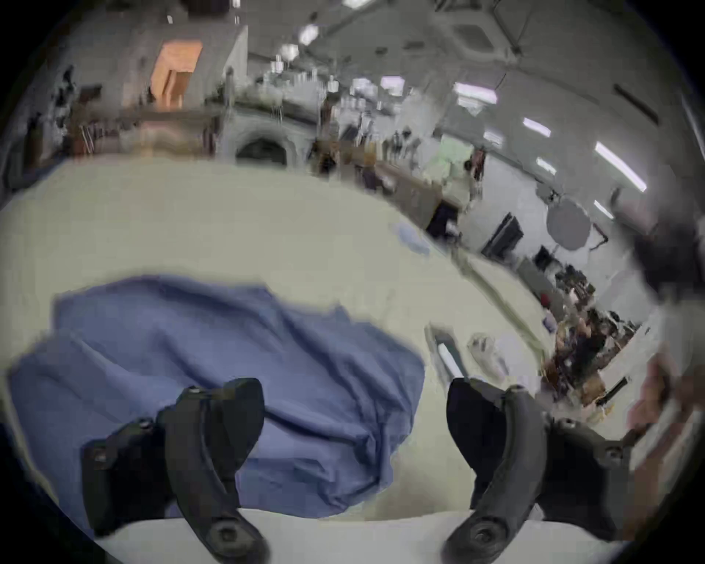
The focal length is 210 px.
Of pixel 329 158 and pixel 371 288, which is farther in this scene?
pixel 329 158

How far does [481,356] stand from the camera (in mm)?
408

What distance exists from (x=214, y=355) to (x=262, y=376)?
6.4 cm

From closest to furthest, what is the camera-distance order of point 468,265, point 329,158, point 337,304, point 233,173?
point 337,304 → point 233,173 → point 468,265 → point 329,158

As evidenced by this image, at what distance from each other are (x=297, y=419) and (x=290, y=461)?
5.0 centimetres

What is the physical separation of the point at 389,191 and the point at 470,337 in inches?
171.15

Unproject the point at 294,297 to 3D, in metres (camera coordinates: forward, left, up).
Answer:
(0.331, 0.095, -0.025)

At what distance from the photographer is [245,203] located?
1.556 feet

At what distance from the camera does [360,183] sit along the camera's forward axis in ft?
14.436

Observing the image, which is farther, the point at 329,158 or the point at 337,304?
the point at 329,158

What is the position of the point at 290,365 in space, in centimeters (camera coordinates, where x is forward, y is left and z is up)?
(24.6, 7.9, -10.5)

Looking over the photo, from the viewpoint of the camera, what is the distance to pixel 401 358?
1.052 feet

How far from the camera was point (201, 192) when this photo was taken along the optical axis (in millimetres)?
426

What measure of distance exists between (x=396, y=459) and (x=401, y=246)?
24.62 inches

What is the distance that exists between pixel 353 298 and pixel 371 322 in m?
0.058

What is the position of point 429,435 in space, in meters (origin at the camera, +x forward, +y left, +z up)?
(0.246, -0.115, -0.229)

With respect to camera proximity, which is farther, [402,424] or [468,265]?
[468,265]

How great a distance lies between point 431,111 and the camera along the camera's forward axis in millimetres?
4829

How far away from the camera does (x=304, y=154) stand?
3.986 feet

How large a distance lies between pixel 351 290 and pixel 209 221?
1.104ft

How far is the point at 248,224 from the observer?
414 mm

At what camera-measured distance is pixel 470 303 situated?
24.98 inches

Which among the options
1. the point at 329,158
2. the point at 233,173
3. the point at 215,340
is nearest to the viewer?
the point at 215,340
